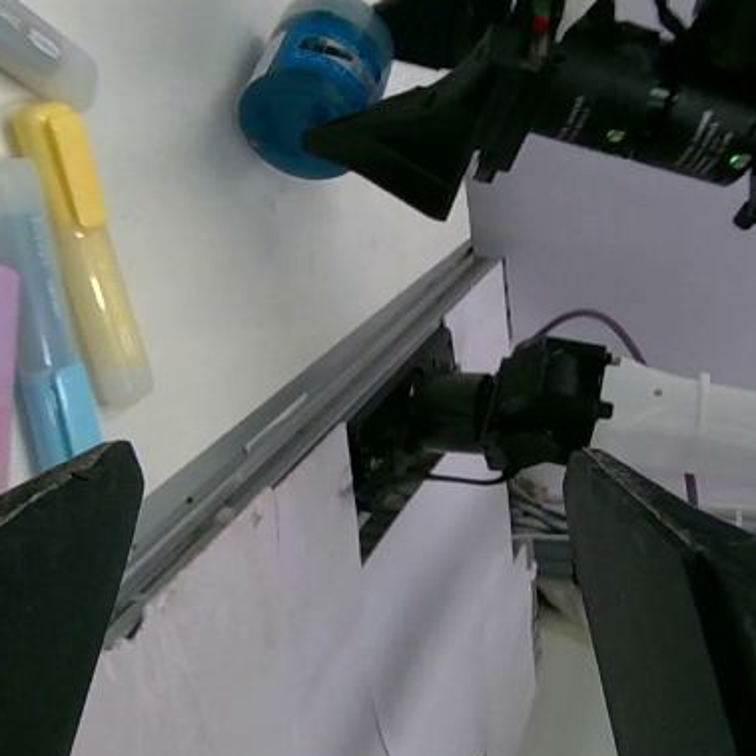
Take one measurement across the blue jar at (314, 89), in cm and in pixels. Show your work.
Physical span ≈ 9.0 cm
Edge pixels: (276, 166), (359, 0)
Span in pixels = sqrt((359 - 276)^2 + (166 - 0)^2) = 186 px
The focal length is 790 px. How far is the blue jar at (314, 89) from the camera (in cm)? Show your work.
Depth = focal length * physical span / span in pixels = 790 * 9.0 / 186 = 38.2 cm
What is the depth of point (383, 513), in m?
0.590
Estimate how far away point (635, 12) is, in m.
0.690
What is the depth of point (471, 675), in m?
0.806
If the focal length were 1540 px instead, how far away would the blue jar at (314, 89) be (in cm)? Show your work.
Depth = focal length * physical span / span in pixels = 1540 * 9.0 / 186 = 74.5 cm
